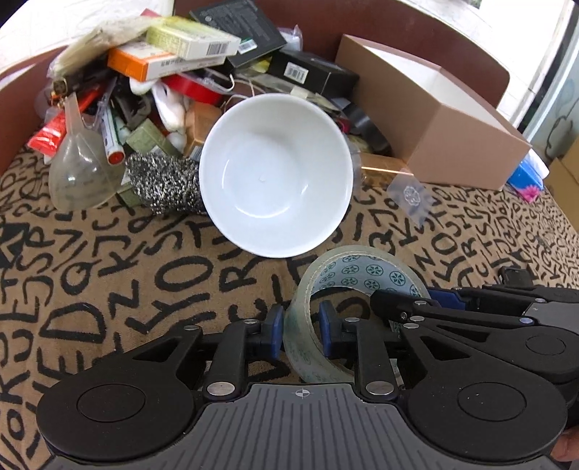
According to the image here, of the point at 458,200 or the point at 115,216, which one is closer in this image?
the point at 115,216

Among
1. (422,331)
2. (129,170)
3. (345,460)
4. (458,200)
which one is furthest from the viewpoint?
(458,200)

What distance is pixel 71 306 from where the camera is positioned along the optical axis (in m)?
0.136

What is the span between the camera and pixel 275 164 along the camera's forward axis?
220mm

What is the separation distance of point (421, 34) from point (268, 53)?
0.397 metres

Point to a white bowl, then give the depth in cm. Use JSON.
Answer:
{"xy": [275, 173], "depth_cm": 22.2}

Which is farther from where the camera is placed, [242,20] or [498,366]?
[242,20]

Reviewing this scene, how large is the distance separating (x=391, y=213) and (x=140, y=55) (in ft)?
0.969

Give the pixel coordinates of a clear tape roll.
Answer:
(347, 275)

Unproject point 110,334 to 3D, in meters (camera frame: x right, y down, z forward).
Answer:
(-0.123, 0.058, 0.137)

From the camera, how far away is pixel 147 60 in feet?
0.528

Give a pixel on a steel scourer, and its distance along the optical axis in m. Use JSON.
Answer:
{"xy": [163, 184], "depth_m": 0.185}

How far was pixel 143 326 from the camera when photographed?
14.9cm

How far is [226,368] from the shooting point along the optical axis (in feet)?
0.227

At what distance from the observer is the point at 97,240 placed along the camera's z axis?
177 millimetres

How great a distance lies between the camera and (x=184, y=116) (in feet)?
0.756

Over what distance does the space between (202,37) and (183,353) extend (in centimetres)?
25.1

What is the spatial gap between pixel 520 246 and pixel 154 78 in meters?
0.516

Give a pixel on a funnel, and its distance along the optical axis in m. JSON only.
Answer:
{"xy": [80, 173], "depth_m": 0.179}

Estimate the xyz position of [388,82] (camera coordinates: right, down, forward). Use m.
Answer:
(0.123, -0.225, 0.311)

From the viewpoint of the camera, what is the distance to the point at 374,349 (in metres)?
0.080
